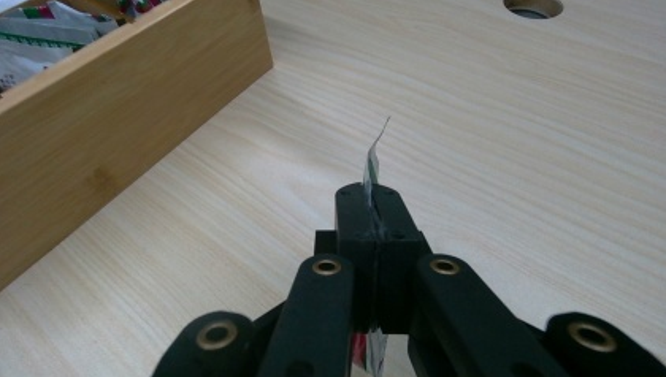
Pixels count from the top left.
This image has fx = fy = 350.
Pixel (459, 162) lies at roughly two hundred ten millimetres from the camera.
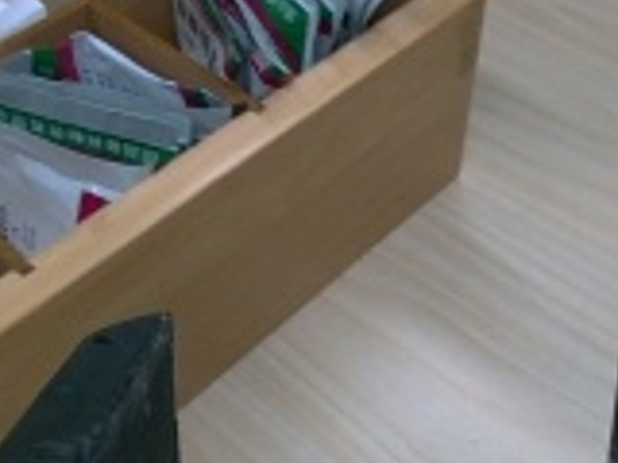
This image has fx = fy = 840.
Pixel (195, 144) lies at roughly two hundred six millimetres from the camera.
